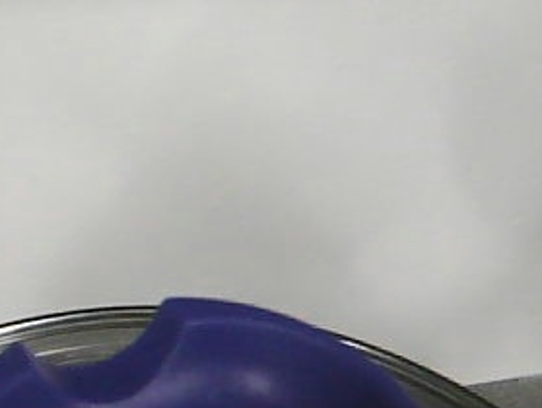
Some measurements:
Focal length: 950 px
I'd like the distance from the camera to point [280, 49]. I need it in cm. around 39.4cm
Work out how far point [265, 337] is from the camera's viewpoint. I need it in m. around 0.133m
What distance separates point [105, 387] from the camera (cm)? around 12.6cm
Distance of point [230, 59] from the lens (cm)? around 38.8cm
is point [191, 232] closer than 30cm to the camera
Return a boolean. false
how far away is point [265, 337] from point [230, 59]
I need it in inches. around 10.5in
